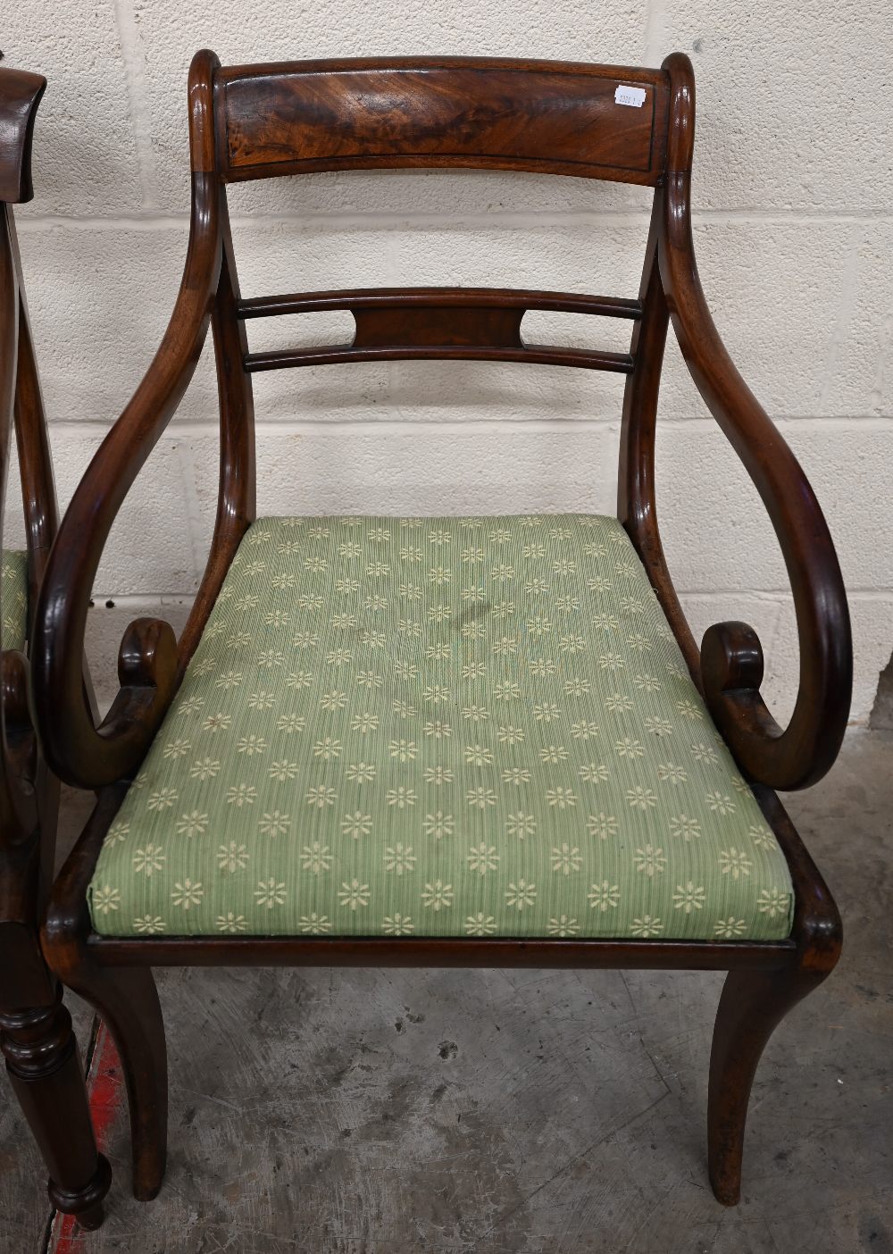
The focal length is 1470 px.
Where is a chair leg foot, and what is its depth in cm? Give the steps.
Location: (743, 1058)
Edge pixels: (718, 1199), (768, 971)
Span in pixels = sqrt((768 - 718)^2 + (1199 - 971)^2) = 233 px
Real span ≈ 18.9 cm
Depth = focal length * real span / span in pixels = 1470 * 18.9 / 233 = 119.2 cm
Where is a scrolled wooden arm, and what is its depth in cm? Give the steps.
Location: (784, 512)
Edge pixels: (669, 61), (809, 782)
Span in pixels = sqrt((809 - 669)^2 + (782 - 61)^2) = 734 px
Real span ≈ 54.6 cm
Depth = focal length * real span / span in pixels = 1470 * 54.6 / 734 = 109.3 cm
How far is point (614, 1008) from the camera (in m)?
1.458
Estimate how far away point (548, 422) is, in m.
1.591
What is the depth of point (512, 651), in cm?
120.1
